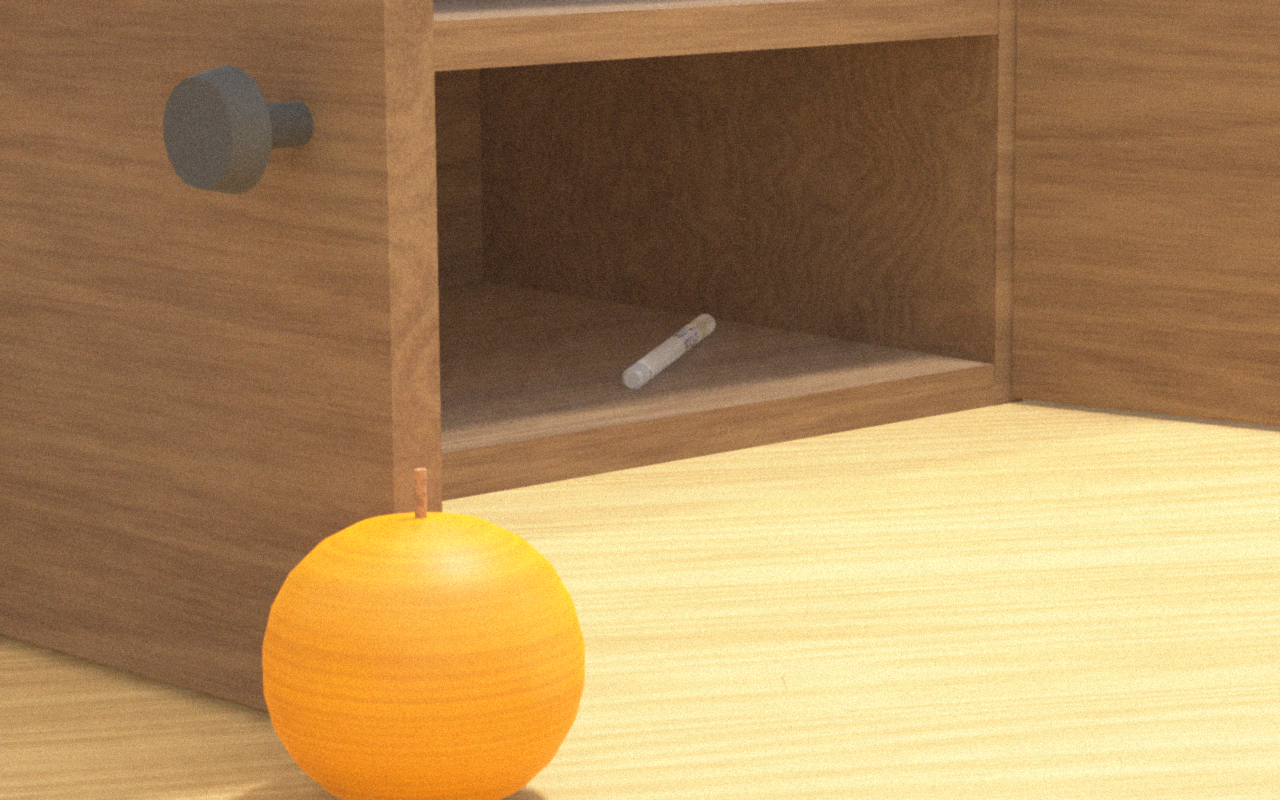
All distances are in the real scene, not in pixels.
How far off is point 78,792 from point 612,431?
1.192 feet

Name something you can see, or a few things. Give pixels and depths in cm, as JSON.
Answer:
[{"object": "pen", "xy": [667, 352], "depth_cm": 112.8}]

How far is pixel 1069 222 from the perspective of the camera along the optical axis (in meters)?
1.12

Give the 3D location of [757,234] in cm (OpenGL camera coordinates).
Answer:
(4.5, 6.3, -122.2)

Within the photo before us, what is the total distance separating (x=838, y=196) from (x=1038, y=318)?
0.324ft

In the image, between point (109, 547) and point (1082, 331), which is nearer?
point (109, 547)

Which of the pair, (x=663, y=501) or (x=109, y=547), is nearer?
(x=109, y=547)

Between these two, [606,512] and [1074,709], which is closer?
[1074,709]

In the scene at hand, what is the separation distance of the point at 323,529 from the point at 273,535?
0.059 ft

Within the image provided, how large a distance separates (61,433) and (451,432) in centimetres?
24.7

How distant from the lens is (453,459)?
38.68 inches

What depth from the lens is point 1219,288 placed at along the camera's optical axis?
1.09 m

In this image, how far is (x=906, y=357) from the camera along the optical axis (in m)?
1.15

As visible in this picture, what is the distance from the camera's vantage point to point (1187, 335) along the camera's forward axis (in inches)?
43.24

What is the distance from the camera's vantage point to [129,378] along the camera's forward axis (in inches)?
29.86

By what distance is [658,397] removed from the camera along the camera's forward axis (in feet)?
3.52

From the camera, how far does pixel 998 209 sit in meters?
1.13

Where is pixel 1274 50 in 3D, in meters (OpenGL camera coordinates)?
(0.211, 0.116, -1.065)
